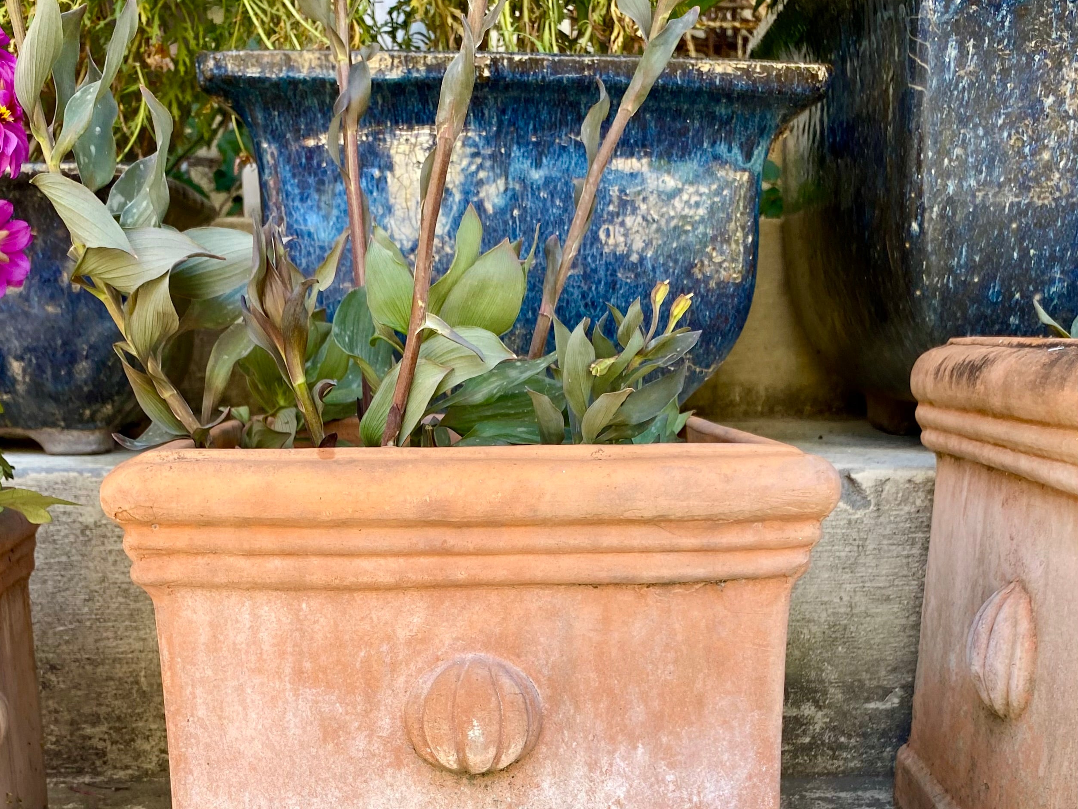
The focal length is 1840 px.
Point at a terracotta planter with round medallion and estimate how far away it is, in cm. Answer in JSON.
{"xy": [474, 726], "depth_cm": 101.4}
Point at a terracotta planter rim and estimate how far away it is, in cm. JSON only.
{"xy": [462, 497], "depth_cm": 98.4}
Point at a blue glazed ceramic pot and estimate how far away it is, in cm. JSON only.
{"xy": [534, 167], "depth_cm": 129.2}
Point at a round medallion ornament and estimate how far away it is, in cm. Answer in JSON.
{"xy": [474, 715], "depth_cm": 101.3}
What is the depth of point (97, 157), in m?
1.05
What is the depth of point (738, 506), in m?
0.99
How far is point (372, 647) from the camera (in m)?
1.02
